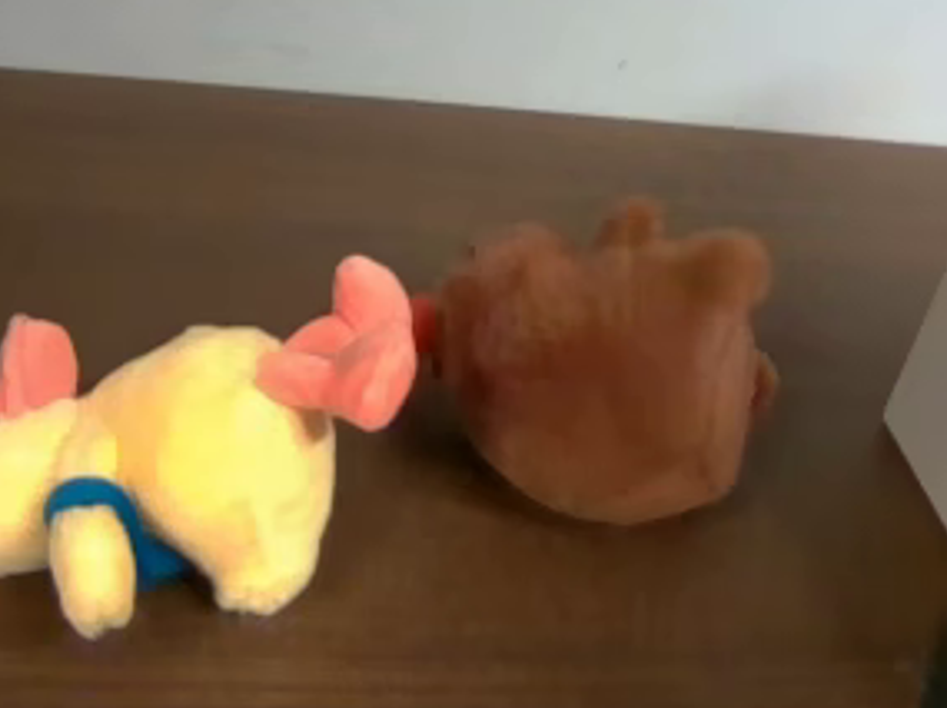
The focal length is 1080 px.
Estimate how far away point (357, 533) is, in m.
0.339
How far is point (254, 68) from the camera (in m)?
0.629
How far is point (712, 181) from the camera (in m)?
0.584
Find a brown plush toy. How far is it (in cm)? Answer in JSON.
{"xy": [589, 340], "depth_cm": 32.8}
